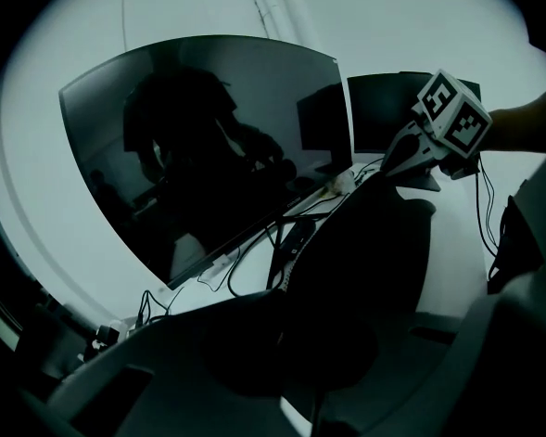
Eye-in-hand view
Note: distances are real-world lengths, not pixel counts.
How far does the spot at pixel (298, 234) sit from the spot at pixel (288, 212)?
14.6 cm
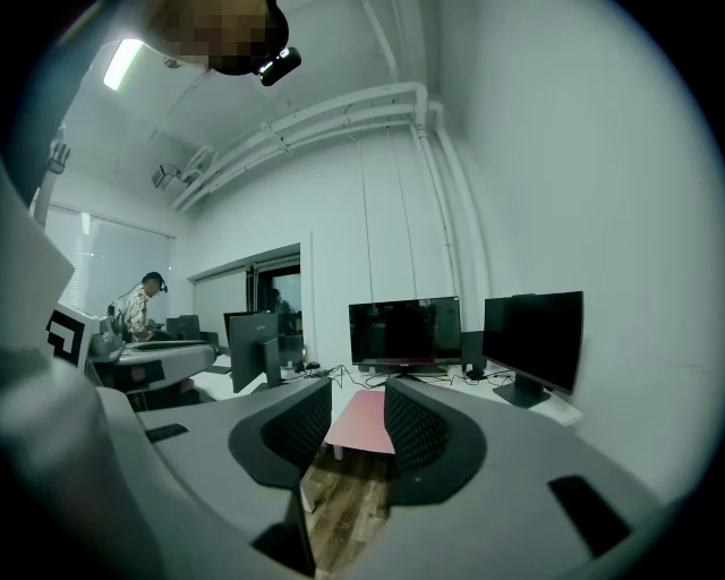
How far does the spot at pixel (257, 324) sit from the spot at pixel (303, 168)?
155.5 cm
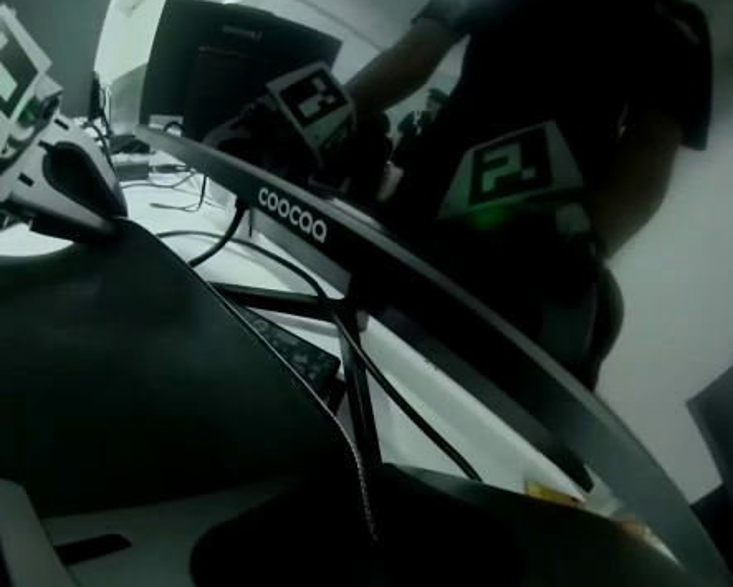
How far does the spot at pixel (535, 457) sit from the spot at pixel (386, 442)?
15.2 cm
